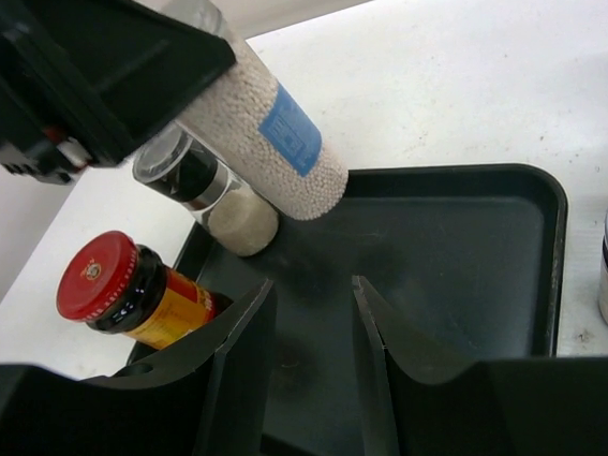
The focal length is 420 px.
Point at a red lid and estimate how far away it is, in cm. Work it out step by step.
Location: (97, 276)
Edges: (60, 313), (132, 241)
Span in pixels = √((132 − 60)² + (313 − 241)²) = 102 px
True span ≈ 6.4 cm
Depth = focal length × true span / span in pixels = 420 × 6.4 / 102 = 26.4 cm
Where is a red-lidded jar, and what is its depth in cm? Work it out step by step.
Location: (118, 288)
Edges: (121, 333), (162, 262)
Span in pixels = √((162 − 121)² + (333 − 262)²) = 82 px
True span ≈ 5.4 cm
Depth = focal length × true span / span in pixels = 420 × 5.4 / 82 = 27.7 cm
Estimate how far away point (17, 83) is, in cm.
14.1
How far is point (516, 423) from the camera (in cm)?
3.1
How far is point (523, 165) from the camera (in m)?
0.300
